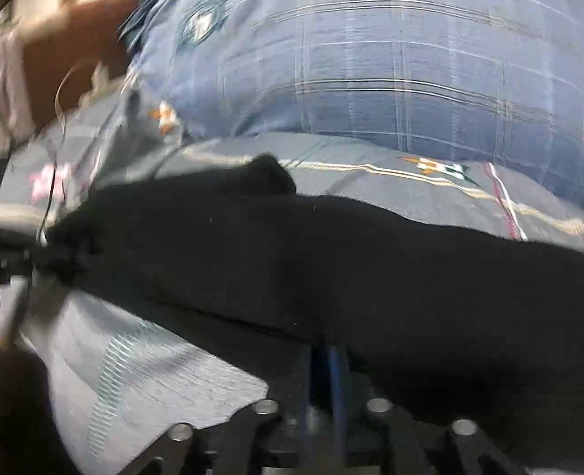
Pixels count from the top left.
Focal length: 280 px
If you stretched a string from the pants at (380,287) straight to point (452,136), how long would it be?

About 33cm.

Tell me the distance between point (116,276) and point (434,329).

Close to 22cm.

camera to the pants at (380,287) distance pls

The depth is 13cm.

